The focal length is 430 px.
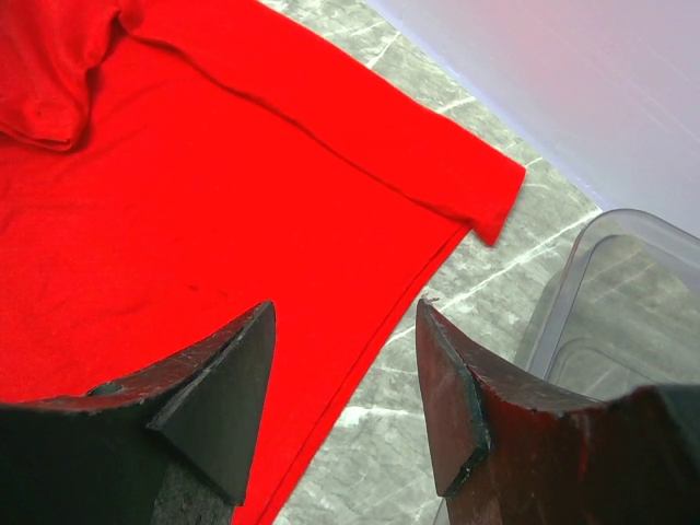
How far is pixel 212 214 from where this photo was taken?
33.4cm

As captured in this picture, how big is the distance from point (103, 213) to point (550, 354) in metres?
0.363

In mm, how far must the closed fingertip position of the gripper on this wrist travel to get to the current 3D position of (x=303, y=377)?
179

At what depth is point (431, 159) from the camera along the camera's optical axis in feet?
1.170

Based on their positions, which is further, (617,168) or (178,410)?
(617,168)

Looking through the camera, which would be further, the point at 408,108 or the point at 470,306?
the point at 408,108

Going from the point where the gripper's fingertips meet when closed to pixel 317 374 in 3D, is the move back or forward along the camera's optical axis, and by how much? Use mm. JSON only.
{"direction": "forward", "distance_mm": 164}

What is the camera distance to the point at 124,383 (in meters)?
0.081

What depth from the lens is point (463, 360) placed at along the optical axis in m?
0.093

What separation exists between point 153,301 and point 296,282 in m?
0.105

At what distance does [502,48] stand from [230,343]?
33.7 centimetres

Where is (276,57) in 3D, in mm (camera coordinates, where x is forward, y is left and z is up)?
(367, 70, 173)

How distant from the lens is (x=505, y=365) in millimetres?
91

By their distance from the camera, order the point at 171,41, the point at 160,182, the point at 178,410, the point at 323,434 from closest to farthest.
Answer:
the point at 178,410 → the point at 323,434 → the point at 160,182 → the point at 171,41

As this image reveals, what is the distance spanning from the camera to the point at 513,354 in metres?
0.334

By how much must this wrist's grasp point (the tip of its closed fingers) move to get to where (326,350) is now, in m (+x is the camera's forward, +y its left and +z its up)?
(0.169, 0.018, -0.049)

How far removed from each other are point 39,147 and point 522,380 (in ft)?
1.285

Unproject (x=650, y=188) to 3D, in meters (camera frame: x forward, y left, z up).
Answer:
(0.335, -0.229, 0.056)

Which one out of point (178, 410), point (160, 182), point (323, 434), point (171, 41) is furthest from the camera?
point (171, 41)

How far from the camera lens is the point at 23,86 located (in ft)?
1.117

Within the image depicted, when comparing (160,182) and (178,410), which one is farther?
(160,182)

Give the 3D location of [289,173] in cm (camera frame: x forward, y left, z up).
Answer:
(34.9, 5.6, 7.0)

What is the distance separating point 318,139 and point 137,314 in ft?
0.636

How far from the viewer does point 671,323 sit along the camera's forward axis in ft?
1.162

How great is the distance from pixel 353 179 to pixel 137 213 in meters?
0.170

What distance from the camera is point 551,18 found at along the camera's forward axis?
0.967ft

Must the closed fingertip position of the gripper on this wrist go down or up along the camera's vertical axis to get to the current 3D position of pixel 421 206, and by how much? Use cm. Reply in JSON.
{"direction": "up", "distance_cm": 6.2}
